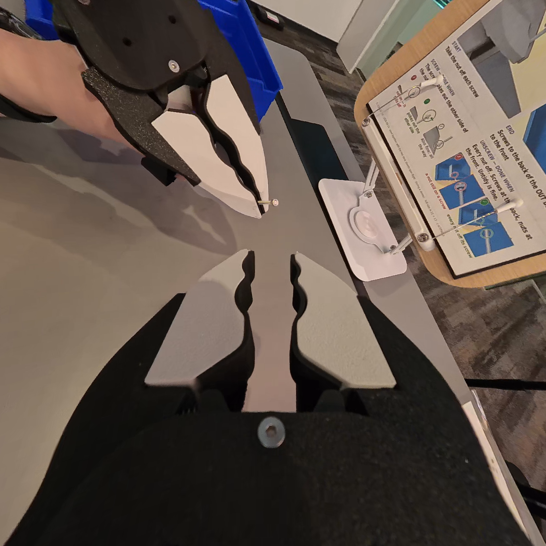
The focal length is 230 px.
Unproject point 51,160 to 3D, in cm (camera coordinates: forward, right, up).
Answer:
(26.6, -25.7, 13.1)

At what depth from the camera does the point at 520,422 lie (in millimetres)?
1658

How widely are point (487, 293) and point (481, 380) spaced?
6.146ft

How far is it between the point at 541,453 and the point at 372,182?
2.542 meters

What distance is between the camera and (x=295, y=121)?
51.1cm

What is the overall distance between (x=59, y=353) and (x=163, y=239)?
153 millimetres

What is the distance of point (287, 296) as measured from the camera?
1.113 feet

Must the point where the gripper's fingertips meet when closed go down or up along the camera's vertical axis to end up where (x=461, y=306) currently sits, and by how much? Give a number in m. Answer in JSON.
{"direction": "down", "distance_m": 0.291}

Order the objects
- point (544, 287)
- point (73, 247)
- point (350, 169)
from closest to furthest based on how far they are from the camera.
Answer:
point (73, 247)
point (350, 169)
point (544, 287)

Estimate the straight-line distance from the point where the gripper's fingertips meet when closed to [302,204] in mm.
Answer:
308

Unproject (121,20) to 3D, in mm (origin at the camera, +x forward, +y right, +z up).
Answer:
(117, -77, 129)

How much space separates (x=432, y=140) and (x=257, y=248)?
0.271m

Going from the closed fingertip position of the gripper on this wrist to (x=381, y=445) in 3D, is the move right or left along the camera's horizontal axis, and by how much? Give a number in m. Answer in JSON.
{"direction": "right", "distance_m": 0.023}

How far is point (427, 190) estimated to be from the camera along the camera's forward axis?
29.6cm

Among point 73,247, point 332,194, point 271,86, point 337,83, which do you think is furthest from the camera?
point 337,83

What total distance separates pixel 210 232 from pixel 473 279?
1.104 ft

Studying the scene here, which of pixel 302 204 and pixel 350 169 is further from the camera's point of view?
pixel 350 169

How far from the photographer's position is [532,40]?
241mm

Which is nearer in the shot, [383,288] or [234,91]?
[234,91]

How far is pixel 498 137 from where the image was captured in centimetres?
25.8

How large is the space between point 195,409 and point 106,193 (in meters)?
0.313

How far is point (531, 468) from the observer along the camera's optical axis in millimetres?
1526

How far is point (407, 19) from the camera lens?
7.947ft

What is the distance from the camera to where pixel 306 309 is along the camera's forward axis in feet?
0.283

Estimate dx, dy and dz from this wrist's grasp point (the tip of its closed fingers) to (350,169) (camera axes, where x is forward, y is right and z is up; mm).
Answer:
(394, 182, 231)

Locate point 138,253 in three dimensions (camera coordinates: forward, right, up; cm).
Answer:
(27.2, -15.9, 2.3)

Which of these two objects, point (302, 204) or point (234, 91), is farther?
point (302, 204)
